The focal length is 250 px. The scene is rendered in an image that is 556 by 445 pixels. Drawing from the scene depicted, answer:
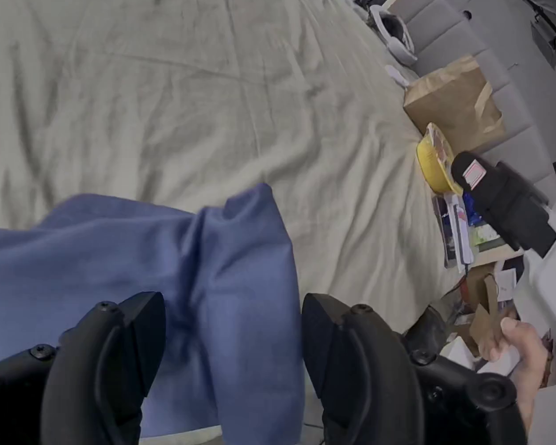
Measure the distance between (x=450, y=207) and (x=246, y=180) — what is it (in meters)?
0.602

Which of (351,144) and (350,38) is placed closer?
(351,144)

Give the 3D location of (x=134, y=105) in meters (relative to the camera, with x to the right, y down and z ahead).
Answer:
(-0.131, -0.107, 0.188)

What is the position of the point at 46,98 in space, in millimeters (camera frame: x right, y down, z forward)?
(-203, -105, 136)

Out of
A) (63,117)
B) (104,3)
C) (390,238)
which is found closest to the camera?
(63,117)

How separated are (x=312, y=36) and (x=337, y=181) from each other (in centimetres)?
34.3

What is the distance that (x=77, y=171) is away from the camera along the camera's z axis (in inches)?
5.89

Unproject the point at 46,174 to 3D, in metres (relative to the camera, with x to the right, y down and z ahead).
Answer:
(-0.175, -0.031, 0.133)

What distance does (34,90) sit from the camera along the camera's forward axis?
0.129 meters

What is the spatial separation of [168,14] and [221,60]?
0.112m

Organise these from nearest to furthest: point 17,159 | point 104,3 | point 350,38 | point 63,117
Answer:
point 17,159 → point 63,117 → point 104,3 → point 350,38

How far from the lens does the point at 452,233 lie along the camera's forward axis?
0.547 meters

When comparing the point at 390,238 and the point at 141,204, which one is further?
the point at 390,238

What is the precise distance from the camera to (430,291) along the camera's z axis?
419 mm

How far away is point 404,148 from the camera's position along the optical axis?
1.652 feet

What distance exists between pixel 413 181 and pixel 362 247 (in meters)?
0.262

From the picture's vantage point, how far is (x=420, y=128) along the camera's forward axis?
1.984 ft

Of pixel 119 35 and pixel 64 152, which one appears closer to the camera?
pixel 64 152

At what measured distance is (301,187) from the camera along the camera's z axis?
0.282m

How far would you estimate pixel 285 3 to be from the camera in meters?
0.427

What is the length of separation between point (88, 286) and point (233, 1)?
19.04 inches

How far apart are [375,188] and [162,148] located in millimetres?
312

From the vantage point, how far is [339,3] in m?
0.673
